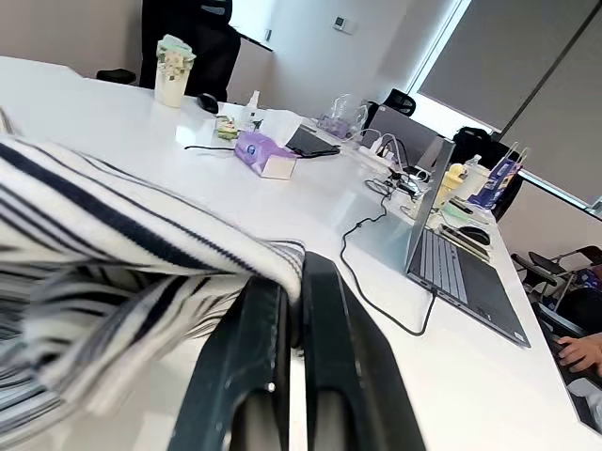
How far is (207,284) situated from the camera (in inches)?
3.28

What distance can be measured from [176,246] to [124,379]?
0.051 meters

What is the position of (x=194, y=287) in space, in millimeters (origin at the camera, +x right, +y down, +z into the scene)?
(-31, 13, 84)

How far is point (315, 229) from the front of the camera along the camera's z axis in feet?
1.757

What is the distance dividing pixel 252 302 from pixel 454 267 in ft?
2.233

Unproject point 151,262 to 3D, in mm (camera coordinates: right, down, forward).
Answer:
(-36, 5, 70)

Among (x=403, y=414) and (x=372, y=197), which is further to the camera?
(x=372, y=197)

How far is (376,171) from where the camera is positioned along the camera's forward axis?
1.149 m

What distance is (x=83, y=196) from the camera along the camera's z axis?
2.83 inches

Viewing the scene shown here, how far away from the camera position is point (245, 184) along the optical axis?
569 mm

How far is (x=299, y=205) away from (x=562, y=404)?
0.539 metres

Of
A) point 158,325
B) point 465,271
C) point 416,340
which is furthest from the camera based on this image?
point 465,271

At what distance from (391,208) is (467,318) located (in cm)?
40.8

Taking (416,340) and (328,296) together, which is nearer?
(328,296)

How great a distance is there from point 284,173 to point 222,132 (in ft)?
0.638

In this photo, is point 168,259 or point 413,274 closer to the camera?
point 168,259

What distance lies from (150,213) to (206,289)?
0.026 m

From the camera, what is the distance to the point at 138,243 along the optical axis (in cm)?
6.9

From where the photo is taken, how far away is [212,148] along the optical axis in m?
0.640

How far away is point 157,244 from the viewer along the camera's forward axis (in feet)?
0.226

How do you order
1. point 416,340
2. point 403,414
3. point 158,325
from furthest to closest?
point 416,340, point 158,325, point 403,414

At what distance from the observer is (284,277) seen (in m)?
0.071

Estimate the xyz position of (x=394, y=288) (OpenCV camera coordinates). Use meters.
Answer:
(0.162, 0.081, 0.485)
